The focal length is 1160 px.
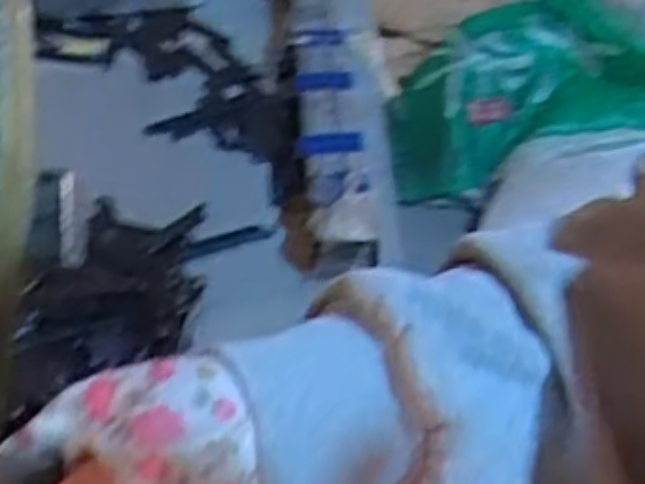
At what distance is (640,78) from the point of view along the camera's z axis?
6.217 feet

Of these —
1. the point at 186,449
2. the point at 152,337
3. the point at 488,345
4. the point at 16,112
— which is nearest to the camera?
the point at 16,112

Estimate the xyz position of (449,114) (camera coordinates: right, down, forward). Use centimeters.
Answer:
(20.3, -20.4, 186.5)

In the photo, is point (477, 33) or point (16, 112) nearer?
point (16, 112)

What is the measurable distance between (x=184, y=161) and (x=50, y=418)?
244mm

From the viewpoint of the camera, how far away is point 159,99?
2.069ft

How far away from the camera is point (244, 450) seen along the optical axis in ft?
1.126

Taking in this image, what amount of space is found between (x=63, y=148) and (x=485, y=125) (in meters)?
1.348

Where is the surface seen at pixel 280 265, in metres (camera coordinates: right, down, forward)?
(-0.019, 0.011, 0.533)

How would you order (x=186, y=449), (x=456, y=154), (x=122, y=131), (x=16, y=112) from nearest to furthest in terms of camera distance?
1. (x=16, y=112)
2. (x=186, y=449)
3. (x=122, y=131)
4. (x=456, y=154)

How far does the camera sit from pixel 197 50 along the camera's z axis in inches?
26.65

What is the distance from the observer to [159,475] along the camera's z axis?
1.073ft

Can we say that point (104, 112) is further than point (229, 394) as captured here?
Yes

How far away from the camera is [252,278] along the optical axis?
52.1 cm

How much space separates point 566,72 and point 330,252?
4.708 feet

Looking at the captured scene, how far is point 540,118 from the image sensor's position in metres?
1.864

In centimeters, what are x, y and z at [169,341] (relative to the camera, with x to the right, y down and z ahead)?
(-6.5, 4.2, 48.8)

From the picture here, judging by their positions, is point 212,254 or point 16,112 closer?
point 16,112

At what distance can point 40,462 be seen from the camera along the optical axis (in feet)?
1.156

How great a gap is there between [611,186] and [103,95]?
1.352 metres

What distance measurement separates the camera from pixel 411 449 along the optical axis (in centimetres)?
36.0

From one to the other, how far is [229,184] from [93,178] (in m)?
0.067

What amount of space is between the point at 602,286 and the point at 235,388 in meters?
0.137
